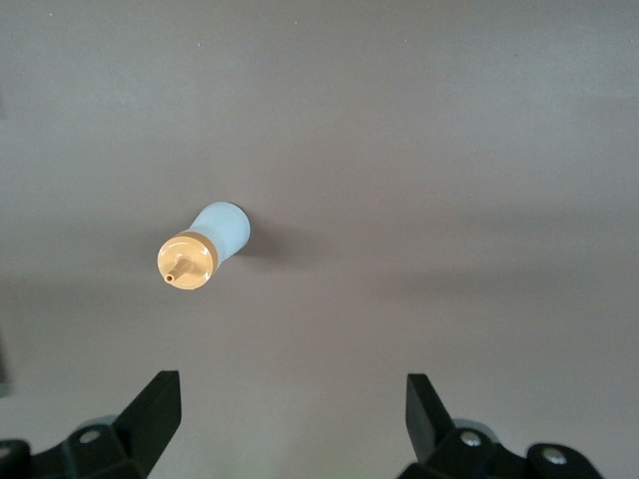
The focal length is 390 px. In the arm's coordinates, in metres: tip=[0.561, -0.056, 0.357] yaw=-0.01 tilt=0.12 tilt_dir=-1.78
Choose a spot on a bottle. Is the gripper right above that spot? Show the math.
Bottle: pixel (205, 244)
Spot straight below the gripper: (317, 223)
Offset right in the image ≈ -0.102 m
Offset up in the image ≈ 0.010 m (measured parallel to the ground, though from here the point appears below the landing spot)
Image right, in the arm's axes = (cos(yaw), sin(yaw)) = (cos(-0.01), sin(-0.01)) = (1.000, -0.010)
Image up, in the arm's axes = (-sin(yaw), cos(yaw)) = (0.010, 1.000)
Move = offset right * image right + offset up * image up = -0.102 * (1.000, -0.010) + 0.010 * (0.010, 1.000) = (-0.102, 0.011) m
Goal = tip + move = (0.561, -0.056) + (-0.102, 0.011) = (0.459, -0.045) m
Length of the move = sqrt((-0.102)^2 + 0.011^2) = 0.103 m
Lined up (within 0.02 m)? 0.103 >= 0.02, so no
